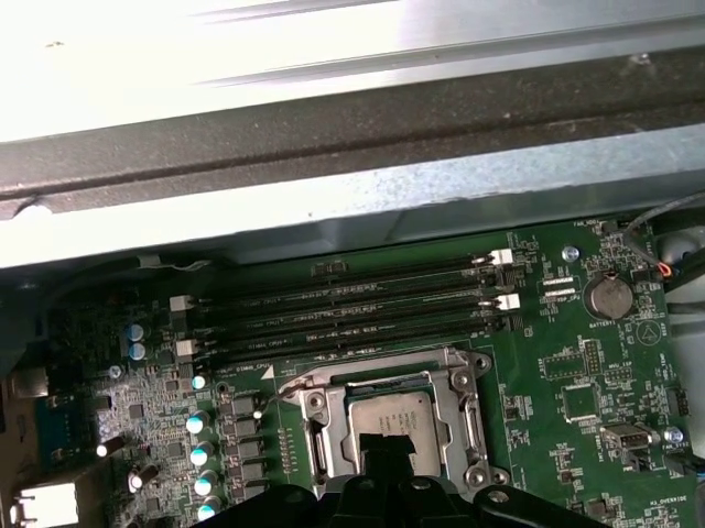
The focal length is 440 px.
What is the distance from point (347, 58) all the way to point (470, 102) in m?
0.207

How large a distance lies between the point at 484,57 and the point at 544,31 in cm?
3.6

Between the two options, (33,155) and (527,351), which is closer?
(33,155)

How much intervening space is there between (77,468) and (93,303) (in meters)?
0.076

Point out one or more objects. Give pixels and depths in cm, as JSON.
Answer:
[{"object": "cpu", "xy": [388, 418], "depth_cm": 20.2}]

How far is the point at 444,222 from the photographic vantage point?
173mm

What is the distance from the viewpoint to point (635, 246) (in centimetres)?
20.4

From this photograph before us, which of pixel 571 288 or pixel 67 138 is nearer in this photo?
pixel 67 138

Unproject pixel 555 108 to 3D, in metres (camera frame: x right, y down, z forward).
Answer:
(0.030, -0.024, 0.065)

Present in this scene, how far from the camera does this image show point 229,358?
21.1cm

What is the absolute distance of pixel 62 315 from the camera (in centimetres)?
21.1

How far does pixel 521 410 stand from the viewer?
0.689 feet

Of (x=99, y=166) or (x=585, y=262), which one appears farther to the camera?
(x=585, y=262)

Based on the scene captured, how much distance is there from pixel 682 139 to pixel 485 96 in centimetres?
3.1

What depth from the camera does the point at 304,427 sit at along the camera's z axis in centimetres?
20.5

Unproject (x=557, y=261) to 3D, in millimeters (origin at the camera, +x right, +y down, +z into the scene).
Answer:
(101, -4, 214)

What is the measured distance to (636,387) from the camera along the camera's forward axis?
8.31 inches

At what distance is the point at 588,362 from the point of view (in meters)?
0.211
